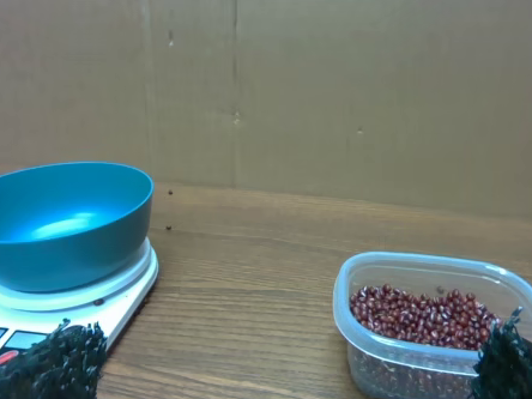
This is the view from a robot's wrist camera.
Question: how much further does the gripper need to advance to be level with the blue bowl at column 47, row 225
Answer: Still 289 mm.

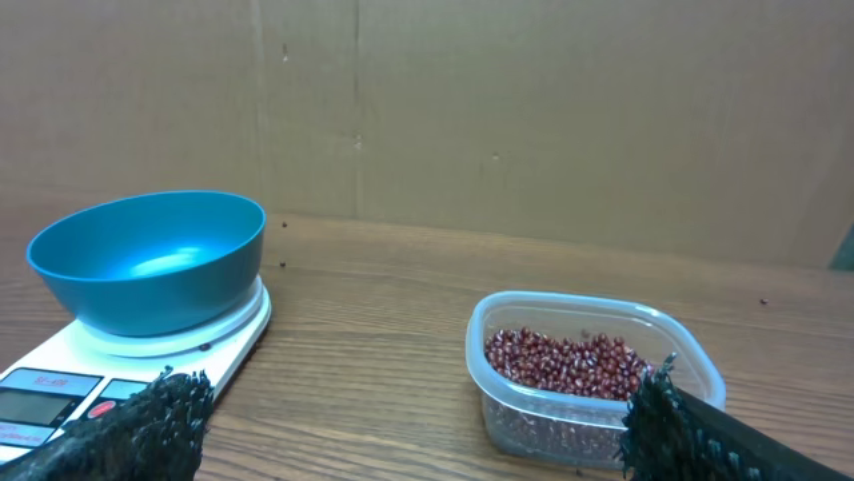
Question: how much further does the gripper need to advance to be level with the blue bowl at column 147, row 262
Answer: Still 289 mm.

